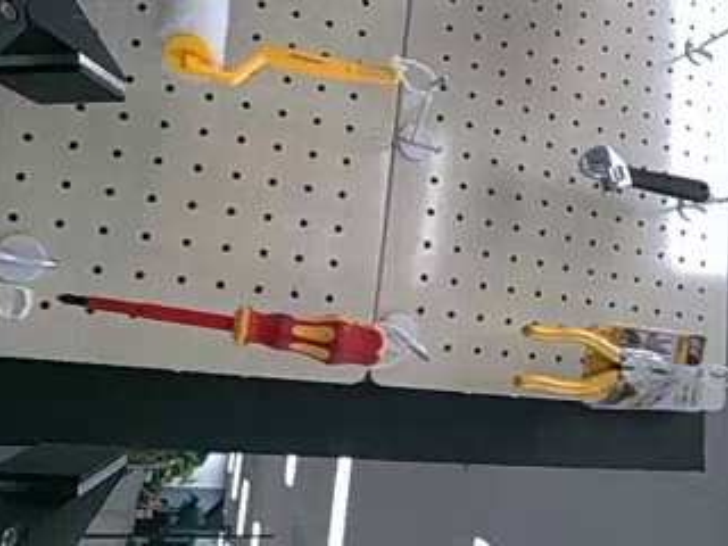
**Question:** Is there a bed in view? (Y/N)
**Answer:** N

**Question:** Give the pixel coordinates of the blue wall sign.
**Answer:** I don't see the blue wall sign anywhere in the frame.

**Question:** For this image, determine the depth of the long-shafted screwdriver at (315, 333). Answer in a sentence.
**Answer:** That's 0.314 meters.

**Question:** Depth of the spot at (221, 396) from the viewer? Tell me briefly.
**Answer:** About 0.411 meters.

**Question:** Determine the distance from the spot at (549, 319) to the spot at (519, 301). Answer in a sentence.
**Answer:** I'd say 0.036 meters.

